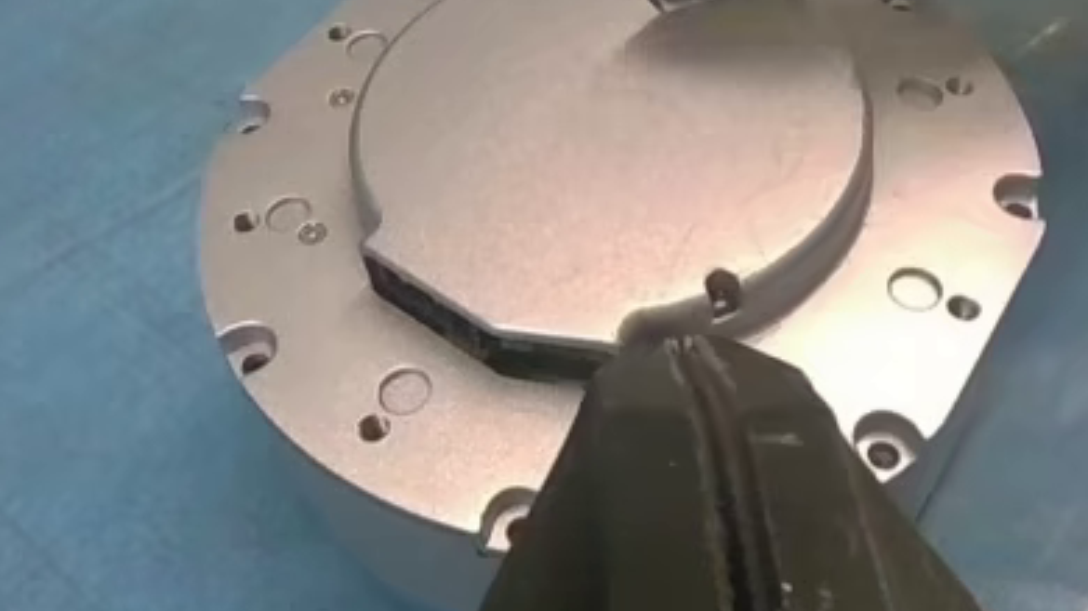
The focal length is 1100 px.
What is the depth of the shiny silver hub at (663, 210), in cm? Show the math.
True size ≈ 9.4 cm
Endpoints: (228, 353), (1010, 97)
Size in pixels = sqrt((1010 - 228)^2 + (353 - 97)^2) = 823 px
Distance from the camera = focal length * true size / size in pixels = 1100 * 9.4 / 823 = 12.6 cm
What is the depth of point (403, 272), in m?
0.12
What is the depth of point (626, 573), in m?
0.06
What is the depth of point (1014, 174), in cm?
12.1
